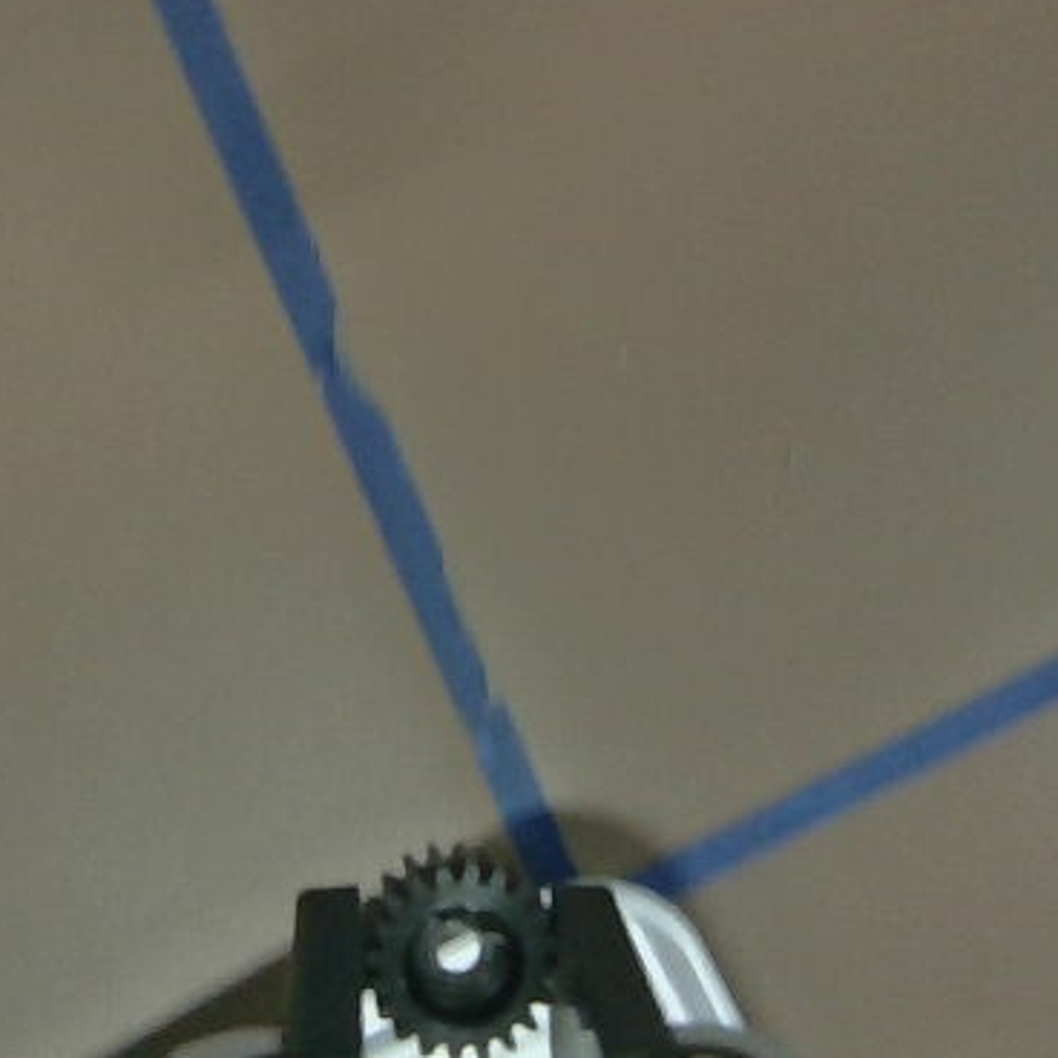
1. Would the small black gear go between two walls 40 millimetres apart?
Yes.
